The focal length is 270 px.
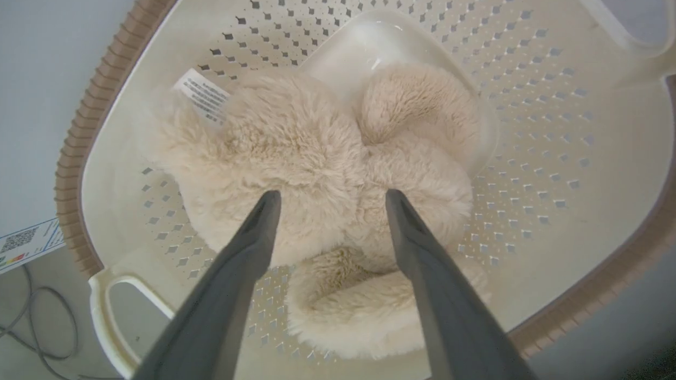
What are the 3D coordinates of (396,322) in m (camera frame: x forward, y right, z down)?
(0.142, 0.031, 0.071)

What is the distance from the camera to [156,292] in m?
0.182

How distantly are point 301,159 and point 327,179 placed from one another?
1.9cm

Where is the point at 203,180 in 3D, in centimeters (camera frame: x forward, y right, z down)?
(13.8, -7.1, -0.5)

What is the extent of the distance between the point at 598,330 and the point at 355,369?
0.253 meters

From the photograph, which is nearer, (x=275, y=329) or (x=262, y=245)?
(x=262, y=245)

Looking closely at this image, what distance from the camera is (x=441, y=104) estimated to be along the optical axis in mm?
204

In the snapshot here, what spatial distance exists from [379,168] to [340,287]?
0.256 feet

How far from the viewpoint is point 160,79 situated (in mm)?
147

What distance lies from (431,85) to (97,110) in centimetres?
21.2

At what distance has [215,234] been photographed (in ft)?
0.518

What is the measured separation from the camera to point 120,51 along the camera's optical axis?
12.5cm

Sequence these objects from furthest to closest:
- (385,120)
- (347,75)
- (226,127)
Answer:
(347,75) → (385,120) → (226,127)

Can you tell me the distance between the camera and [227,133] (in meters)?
0.135

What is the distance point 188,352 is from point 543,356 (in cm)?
35.9

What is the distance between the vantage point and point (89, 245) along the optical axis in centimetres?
16.2

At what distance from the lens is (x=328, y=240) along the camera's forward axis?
6.65 inches

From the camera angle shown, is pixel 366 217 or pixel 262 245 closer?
pixel 262 245

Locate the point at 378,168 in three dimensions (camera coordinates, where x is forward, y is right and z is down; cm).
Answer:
(16.3, 2.5, -1.3)

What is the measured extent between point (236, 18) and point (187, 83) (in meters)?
0.048

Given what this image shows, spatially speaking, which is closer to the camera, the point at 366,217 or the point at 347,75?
the point at 366,217

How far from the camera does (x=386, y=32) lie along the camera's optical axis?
0.233 metres

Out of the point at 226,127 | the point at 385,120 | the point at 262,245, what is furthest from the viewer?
the point at 385,120
